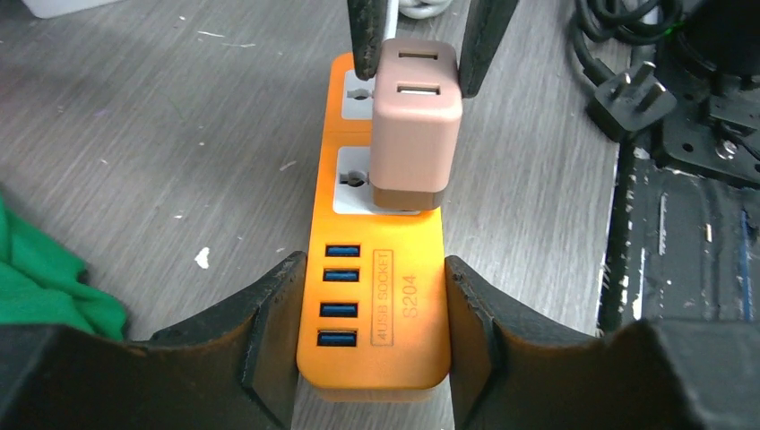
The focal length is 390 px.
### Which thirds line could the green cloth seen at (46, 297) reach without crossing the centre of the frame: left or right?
left

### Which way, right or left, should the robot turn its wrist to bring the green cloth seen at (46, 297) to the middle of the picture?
left

